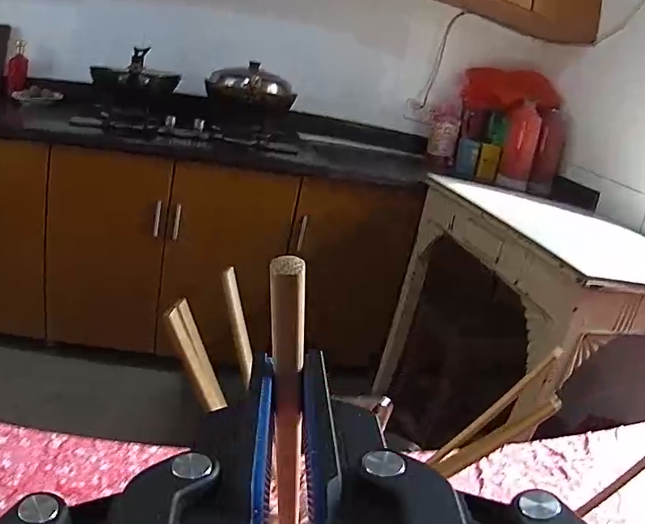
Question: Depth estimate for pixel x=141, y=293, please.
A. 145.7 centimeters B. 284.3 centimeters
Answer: A

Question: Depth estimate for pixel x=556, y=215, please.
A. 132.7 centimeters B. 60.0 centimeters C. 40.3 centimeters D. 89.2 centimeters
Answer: A

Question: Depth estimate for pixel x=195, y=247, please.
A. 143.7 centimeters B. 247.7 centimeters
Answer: A

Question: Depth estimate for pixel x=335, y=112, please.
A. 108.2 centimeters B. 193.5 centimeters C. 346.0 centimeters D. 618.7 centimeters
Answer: B

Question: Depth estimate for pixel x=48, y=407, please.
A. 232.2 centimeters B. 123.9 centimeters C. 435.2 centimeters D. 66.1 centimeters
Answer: B

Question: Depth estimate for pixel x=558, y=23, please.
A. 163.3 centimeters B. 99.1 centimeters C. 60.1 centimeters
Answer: A

